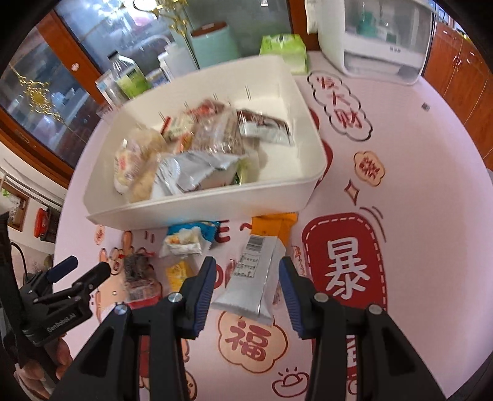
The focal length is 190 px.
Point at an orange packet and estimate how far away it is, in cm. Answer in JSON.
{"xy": [274, 228], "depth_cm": 20.5}
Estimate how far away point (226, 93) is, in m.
0.288
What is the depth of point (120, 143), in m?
0.273
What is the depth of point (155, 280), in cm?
22.4
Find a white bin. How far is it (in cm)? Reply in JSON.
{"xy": [191, 213], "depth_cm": 19.5}
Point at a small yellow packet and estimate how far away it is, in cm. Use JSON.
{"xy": [177, 271], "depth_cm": 20.3}
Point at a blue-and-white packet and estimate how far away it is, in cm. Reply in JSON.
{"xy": [188, 237], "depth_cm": 20.1}
